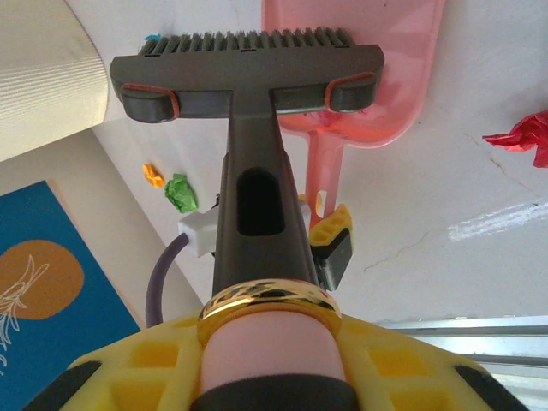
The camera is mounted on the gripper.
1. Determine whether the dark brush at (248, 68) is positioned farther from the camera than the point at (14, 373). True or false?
False
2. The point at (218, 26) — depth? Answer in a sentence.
The point at (218, 26) sits about 341 millimeters away.
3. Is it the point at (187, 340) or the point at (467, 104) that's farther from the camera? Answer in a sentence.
I think the point at (467, 104).
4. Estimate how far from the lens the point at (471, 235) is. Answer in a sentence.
The camera is 255 millimeters from the point at (471, 235).
